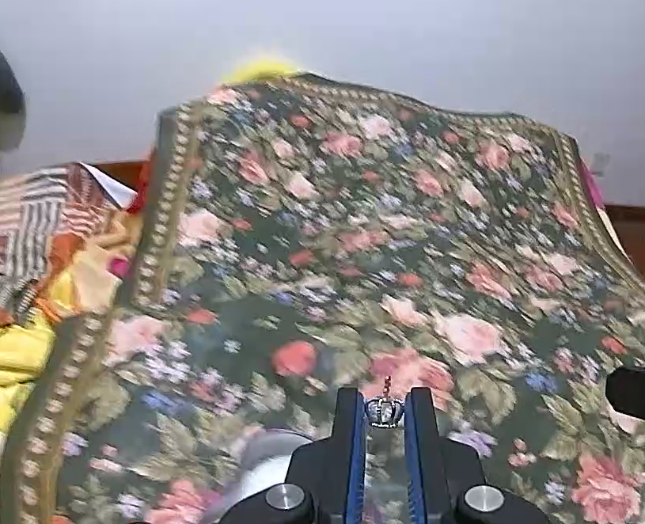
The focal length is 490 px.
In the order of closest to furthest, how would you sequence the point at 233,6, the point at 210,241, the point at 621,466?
the point at 621,466 < the point at 210,241 < the point at 233,6

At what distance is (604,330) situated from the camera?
0.35 m

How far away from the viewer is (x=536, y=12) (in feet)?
4.20

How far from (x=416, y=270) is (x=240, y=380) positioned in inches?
8.37

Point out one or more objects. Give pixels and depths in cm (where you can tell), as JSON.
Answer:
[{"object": "small silver crown-shaped jewel", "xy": [383, 415]}, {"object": "floral bedspread", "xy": [385, 214], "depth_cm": 60.0}]

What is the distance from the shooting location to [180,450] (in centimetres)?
26.9

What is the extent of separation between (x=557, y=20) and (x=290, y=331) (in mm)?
1480

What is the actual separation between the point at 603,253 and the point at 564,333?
1.312ft

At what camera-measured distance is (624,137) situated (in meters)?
1.54

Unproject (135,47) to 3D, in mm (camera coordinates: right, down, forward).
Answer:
(-575, -636, 1286)

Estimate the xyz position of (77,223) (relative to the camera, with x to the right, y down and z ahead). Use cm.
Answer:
(-46.8, -7.5, 84.1)

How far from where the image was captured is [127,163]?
0.91 meters

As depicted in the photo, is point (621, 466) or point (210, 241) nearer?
point (621, 466)

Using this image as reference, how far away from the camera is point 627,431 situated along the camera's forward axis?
10.68 inches

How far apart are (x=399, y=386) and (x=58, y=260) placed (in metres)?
0.71

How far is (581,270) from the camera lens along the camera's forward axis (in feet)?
1.98

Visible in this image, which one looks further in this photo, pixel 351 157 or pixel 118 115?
pixel 118 115

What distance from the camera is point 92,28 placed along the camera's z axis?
4.034 feet
